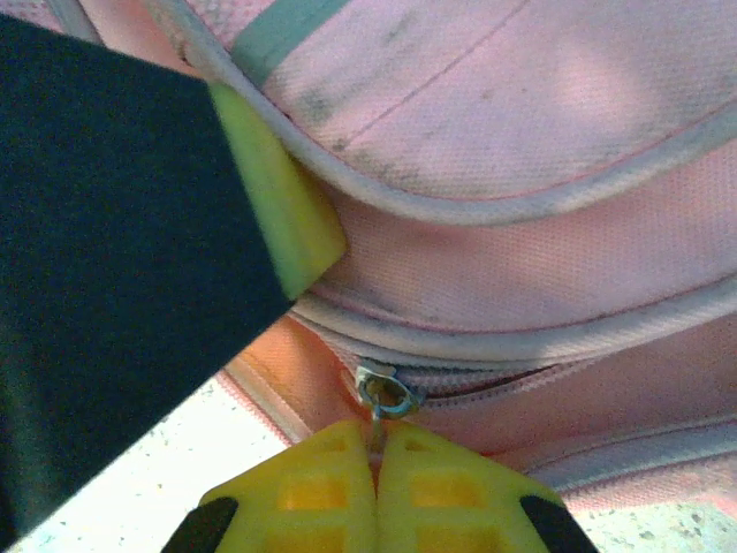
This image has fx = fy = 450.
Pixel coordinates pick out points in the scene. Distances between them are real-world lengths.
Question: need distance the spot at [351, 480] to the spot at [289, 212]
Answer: 4.2 centimetres.

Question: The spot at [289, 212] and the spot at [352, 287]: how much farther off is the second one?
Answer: 2.1 centimetres.

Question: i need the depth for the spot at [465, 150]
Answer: 7.6 centimetres.

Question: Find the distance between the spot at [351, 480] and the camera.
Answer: 6.8 centimetres.

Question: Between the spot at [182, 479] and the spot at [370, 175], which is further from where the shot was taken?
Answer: The spot at [182, 479].

